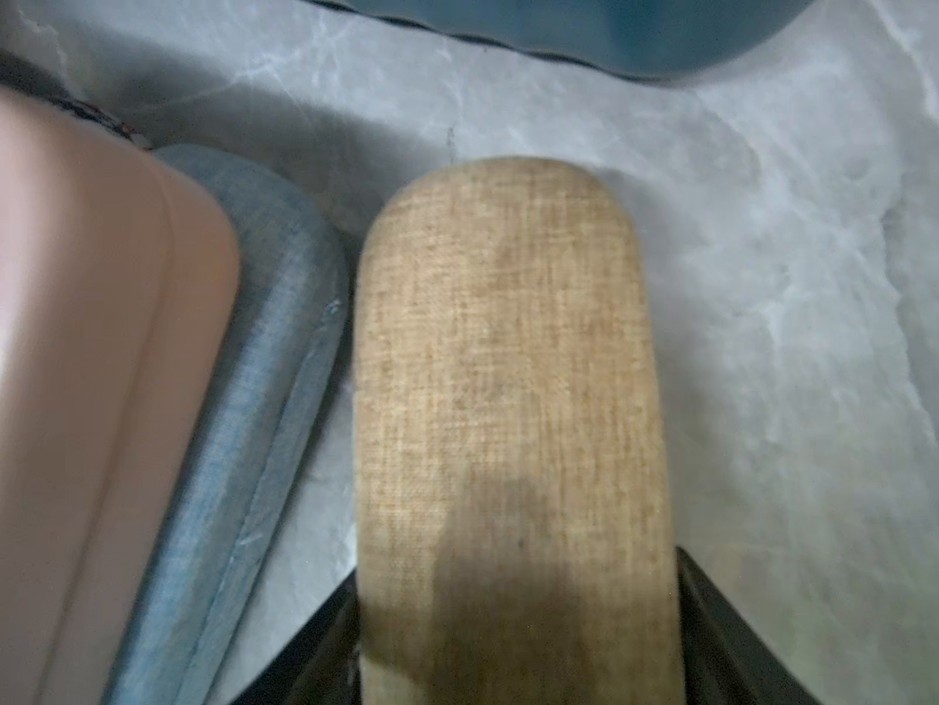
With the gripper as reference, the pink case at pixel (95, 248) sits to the left.
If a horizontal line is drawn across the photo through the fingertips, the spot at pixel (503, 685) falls below it.
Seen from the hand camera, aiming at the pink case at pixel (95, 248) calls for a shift up.
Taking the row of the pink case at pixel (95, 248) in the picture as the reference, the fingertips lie below it.
